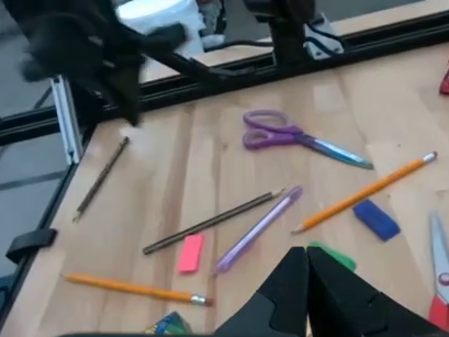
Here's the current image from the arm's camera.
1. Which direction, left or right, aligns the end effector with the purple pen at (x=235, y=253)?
Left
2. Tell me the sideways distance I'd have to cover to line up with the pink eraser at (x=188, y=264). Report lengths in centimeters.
Left: 9.4 centimeters
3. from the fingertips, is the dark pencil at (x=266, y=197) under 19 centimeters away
No
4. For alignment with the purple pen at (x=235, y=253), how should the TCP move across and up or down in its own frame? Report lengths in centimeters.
Left: 4.6 centimeters and down: 12.2 centimeters
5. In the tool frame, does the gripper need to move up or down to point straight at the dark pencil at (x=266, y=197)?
Down
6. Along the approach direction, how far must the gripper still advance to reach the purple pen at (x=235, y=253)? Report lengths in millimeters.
222 millimeters
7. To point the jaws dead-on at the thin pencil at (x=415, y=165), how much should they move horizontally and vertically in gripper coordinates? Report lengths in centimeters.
Right: 14.9 centimeters and down: 4.7 centimeters
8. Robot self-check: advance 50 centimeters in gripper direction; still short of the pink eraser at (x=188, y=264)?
No
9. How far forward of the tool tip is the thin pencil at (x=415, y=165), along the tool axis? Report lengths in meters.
0.284 meters
